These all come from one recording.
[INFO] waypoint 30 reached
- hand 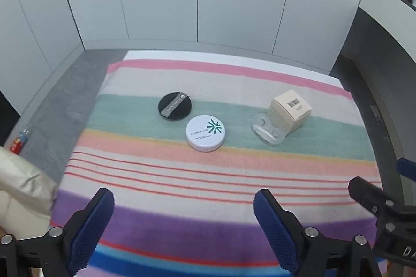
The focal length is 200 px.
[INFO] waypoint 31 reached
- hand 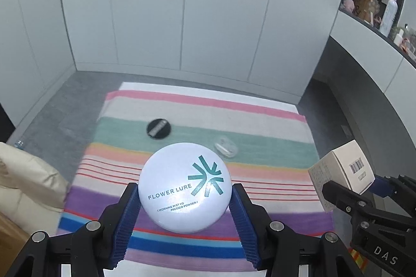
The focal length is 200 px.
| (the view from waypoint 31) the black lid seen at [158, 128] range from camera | 0.43 meters. |
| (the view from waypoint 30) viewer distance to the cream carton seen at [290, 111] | 0.26 meters. |
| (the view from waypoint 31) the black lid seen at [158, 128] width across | 0.06 meters. |
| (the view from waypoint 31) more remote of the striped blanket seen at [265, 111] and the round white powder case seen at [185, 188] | The striped blanket. |
